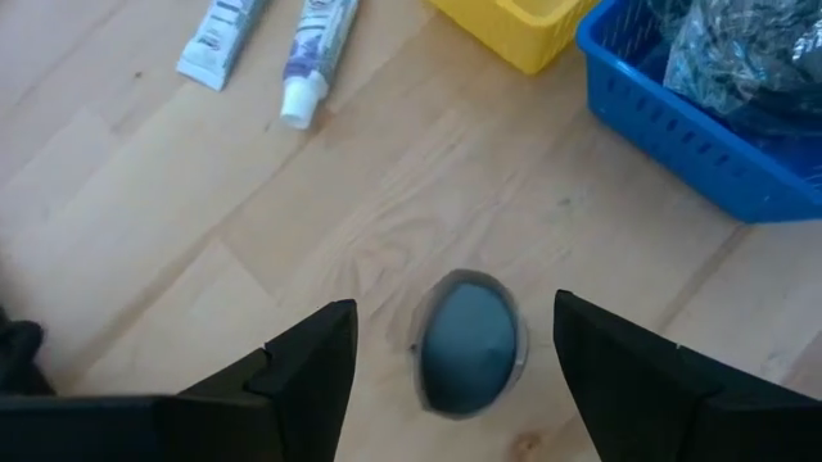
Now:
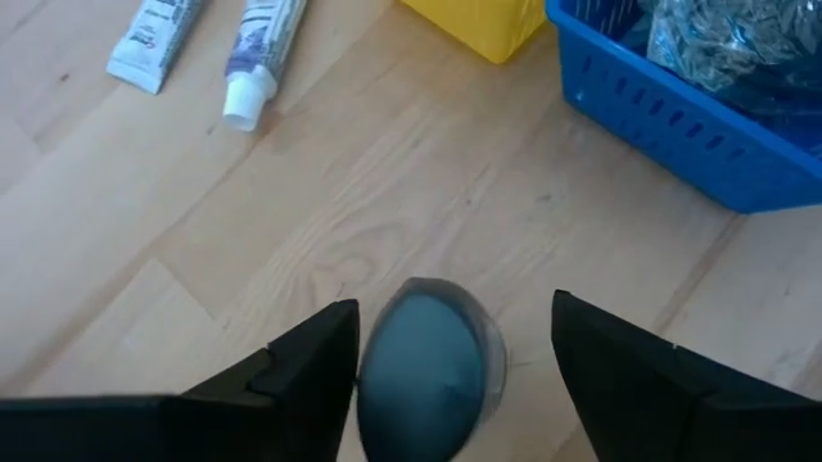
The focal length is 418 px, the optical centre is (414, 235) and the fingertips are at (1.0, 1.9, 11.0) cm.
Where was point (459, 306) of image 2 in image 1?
[495, 292]
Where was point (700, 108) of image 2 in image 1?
[708, 131]
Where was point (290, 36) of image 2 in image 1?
[342, 43]
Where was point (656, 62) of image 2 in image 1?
[671, 88]
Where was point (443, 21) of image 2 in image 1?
[483, 33]
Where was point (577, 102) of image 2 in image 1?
[601, 114]
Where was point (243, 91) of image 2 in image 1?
[298, 94]
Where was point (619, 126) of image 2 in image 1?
[638, 139]
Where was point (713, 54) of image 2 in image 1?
[725, 82]
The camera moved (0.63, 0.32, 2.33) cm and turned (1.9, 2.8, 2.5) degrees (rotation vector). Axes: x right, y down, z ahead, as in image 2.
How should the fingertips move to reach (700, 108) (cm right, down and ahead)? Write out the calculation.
Match in image 1: (708, 131)
Lens distortion: small
Without the rotation = (708, 131) rotated by (-1.9, -2.8, -2.5) degrees = (672, 137)
Parallax in y = 137 - 108 = 29 px
Pixels from centre = 137 - 235 = -98 px
Depth = (focal length * move down - pixels from centre * move ahead) / parallax = (418 * 0.32 - (-98) * 2.33) / 29 = (133.76 - (-228.34)) / 29 = 362.1 / 29 = 12.5 cm
Right of the camera ≈ 8.7 cm
Down from the camera ≈ -3.9 cm
Offset = (right, down, depth) - fingertips = (8.7, -3.9, 12.5) - (1.0, 1.9, 11.0) = (7.7, -5.8, 1.5) cm
Would closing now pinch that exact spot? no
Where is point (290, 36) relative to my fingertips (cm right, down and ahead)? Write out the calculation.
Match in image 1: (342, 43)
Lens distortion: small
Without the rotation = (342, 43) rotated by (-1.9, -2.8, -2.5) degrees = (314, 61)
Parallax in y = 61 - 36 = 25 px
Pixels from centre = 61 - 235 = -174 px
Depth = (focal length * move down - pixels from centre * move ahead) / parallax = (418 * 0.32 - (-174) * 2.33) / 25 = (133.76 - (-405.42)) / 25 = 539.18 / 25 = 21.6 cm
Right of the camera = (x - centre x) * depth / focal length = (290 - 414) * 21.6 / 418 = -6.4 cm
Down from the camera = (y - centre y) * depth / focal length = (36 - 235) * 21.6 / 418 = -10.3 cm
Offset = (right, down, depth) - fingertips = (-6.4, -10.3, 21.6) - (1.0, 1.9, 11.0) = (-7.4, -12.2, 10.6) cm
Would closing now pinch that exact spot? no
